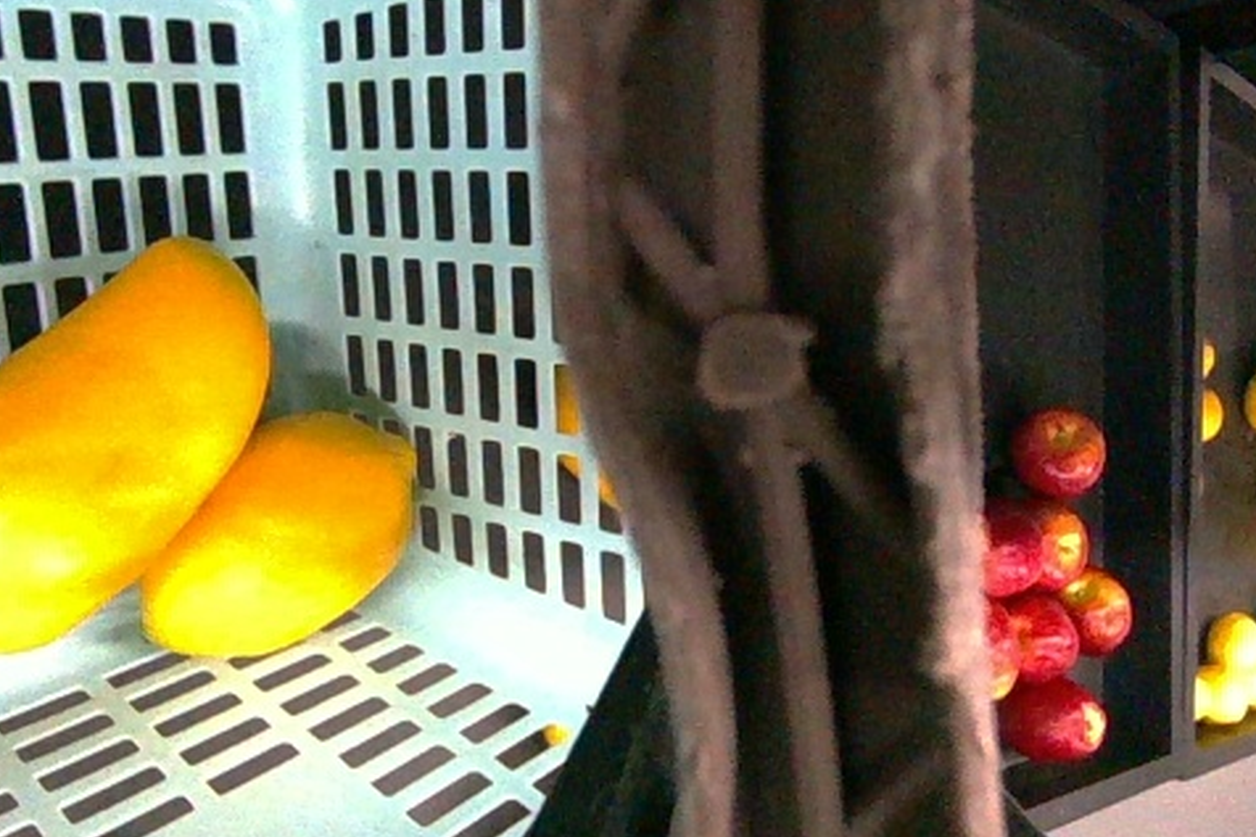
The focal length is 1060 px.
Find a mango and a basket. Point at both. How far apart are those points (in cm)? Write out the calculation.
Mango: at (83, 450), depth ≈ 24.1 cm
Basket: at (62, 780), depth ≈ 25.5 cm
Difference across the image ≈ 8.3 cm
Depth difference = 25.5 - 24.1 = 1.4 cm
Total distance = √(difference across the image² + depth difference²) = √(8.3² + 1.4²) = 8.4 cm
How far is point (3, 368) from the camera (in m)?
0.246
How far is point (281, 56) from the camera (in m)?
0.313
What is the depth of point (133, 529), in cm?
25.4
